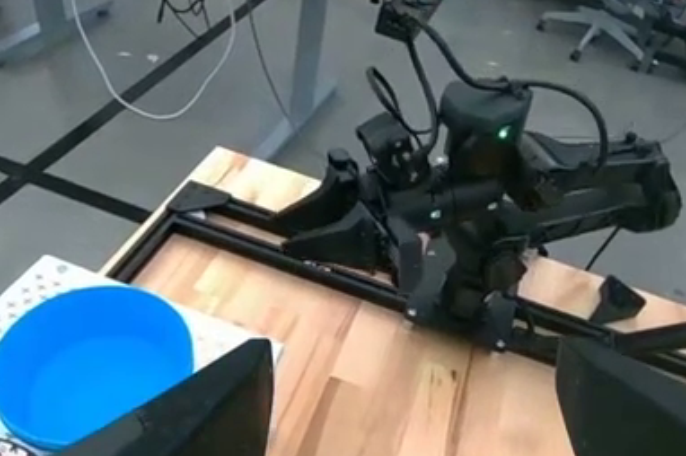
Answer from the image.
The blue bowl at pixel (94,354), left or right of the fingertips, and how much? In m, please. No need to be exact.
Approximately 0.21 meters to the left.
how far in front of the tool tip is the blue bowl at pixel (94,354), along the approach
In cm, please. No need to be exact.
Around 27 centimeters to go.
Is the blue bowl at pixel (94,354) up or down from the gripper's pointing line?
Move down.
